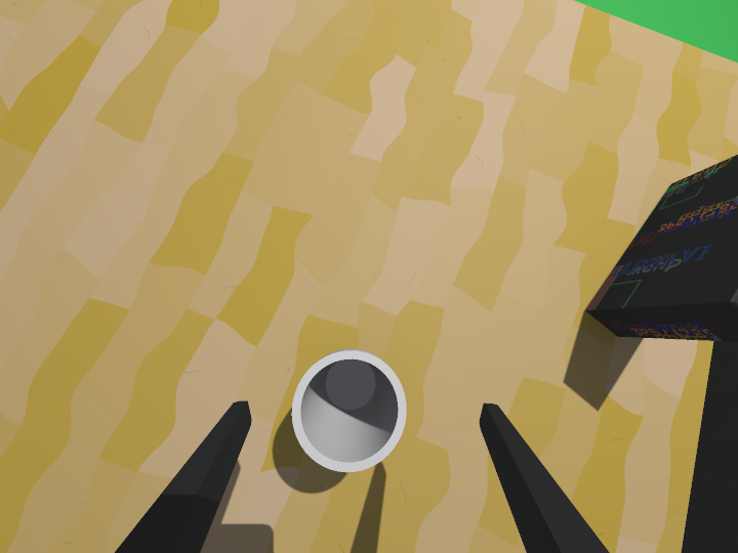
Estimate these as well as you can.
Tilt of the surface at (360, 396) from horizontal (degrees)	0
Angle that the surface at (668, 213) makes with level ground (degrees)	90
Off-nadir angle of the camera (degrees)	10
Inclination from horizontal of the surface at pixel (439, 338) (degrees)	0
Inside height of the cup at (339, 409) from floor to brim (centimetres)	5.7
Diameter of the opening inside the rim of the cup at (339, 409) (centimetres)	4.3
